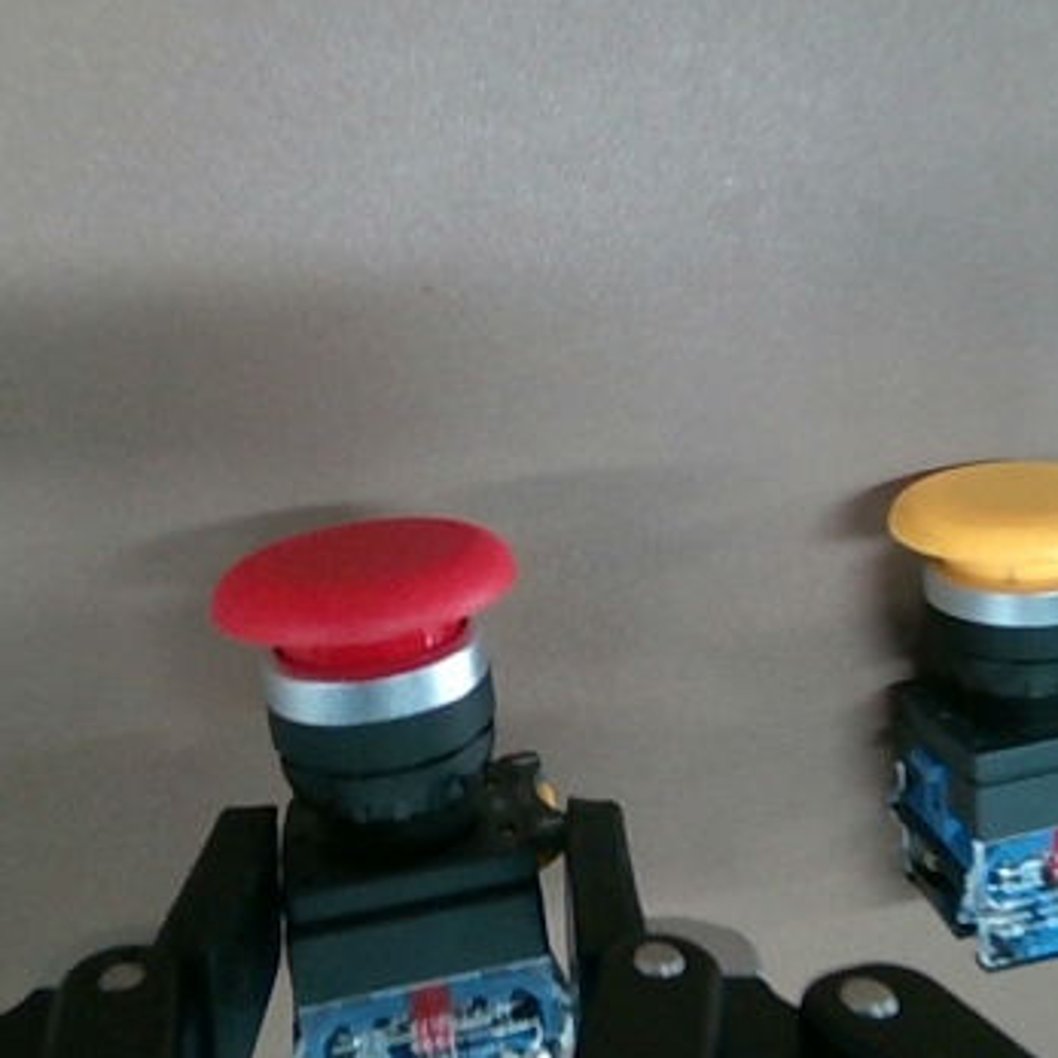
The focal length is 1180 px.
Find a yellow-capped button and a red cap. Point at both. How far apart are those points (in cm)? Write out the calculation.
Yellow-capped button: pixel (1013, 525), depth ~ 17.5 cm
Red cap: pixel (370, 599), depth ~ 14.9 cm
Offset in the image plane ~ 9.3 cm
Depth offset = 17.5 - 14.9 = 2.6 cm
Distance = sqrt(offset in the image plane**2 + depth offset**2) = sqrt(9.3**2 + 2.6**2) = 9.7 cm
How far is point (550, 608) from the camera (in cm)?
19.6
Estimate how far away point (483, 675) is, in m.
0.157
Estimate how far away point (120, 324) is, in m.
0.180
